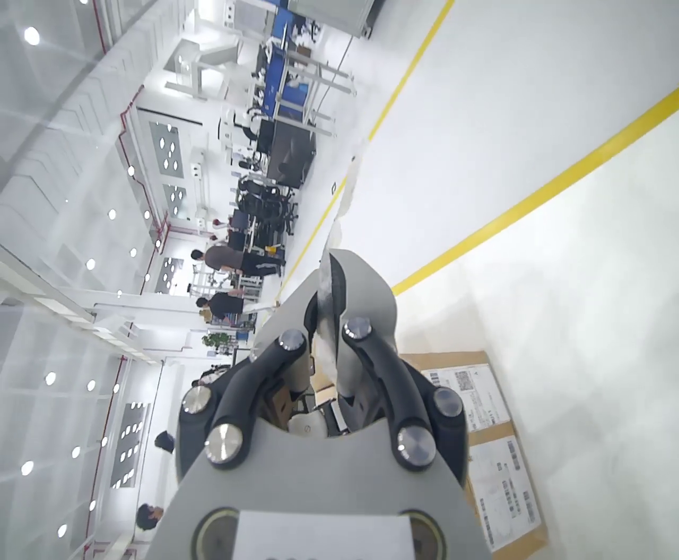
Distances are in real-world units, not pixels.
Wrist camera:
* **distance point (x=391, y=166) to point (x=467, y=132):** 0.7 metres
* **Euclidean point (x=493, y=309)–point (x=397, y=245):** 1.3 metres
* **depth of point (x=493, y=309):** 0.4 metres
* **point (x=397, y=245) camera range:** 1.7 metres
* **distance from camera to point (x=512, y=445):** 0.3 metres
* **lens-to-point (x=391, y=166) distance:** 1.8 metres
